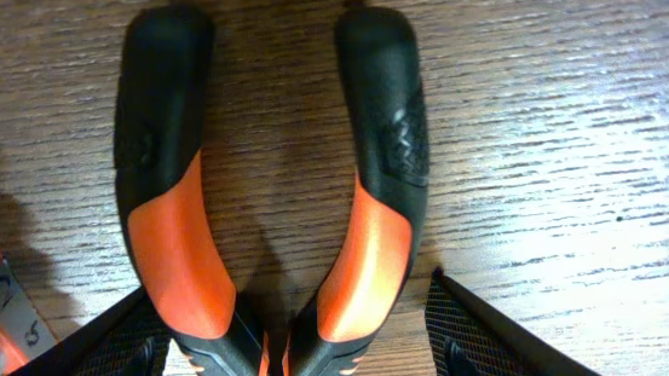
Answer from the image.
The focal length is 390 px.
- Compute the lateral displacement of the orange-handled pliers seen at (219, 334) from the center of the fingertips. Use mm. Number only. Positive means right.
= -16
